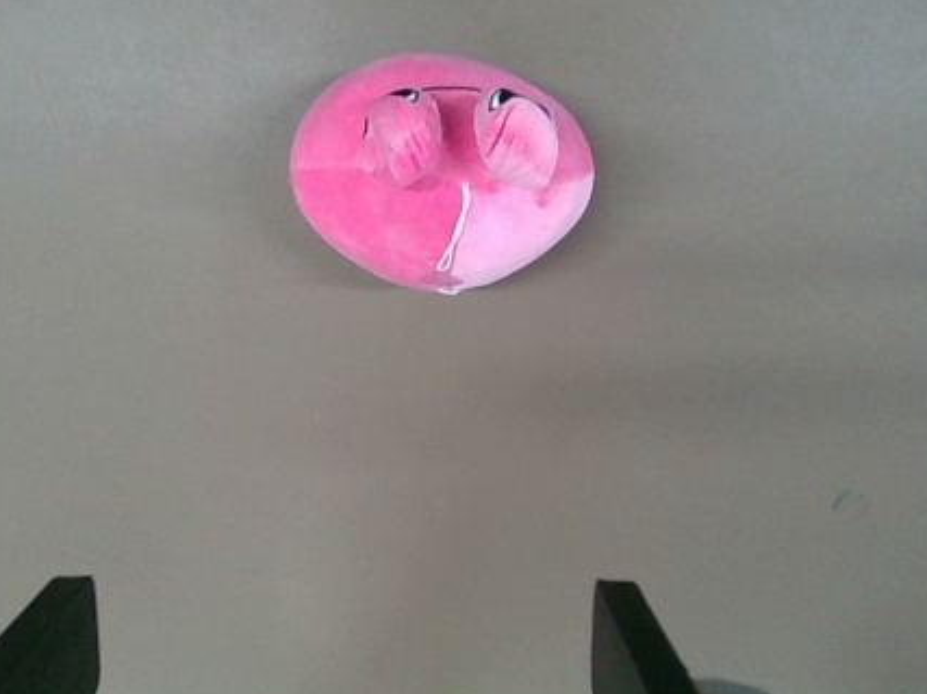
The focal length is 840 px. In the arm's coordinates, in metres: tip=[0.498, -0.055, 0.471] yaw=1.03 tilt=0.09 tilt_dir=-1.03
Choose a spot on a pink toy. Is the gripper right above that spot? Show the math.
Pink toy: at (441, 172)
Where the gripper would land: (410, 290)
Error right in the image ≈ 0.023 m
Error up in the image ≈ 0.088 m
Image right, in the arm's axes = (cos(yaw), sin(yaw)) = (cos(1.03), sin(1.03)) = (0.515, 0.857)
Image up, in the arm's axes = (-sin(yaw), cos(yaw)) = (-0.857, 0.515)
Move = error right * image right + error up * image up = 0.023 * (0.515, 0.857) + 0.088 * (-0.857, 0.515) = (-0.064, 0.065) m
New position = tip + move = (0.498, -0.055) + (-0.064, 0.065) = (0.434, 0.010) m
Distance to move = sqrt((-0.064)^2 + 0.065^2) = 0.091 m
Lined up (within 0.02 m)? 0.091 >= 0.02, so no
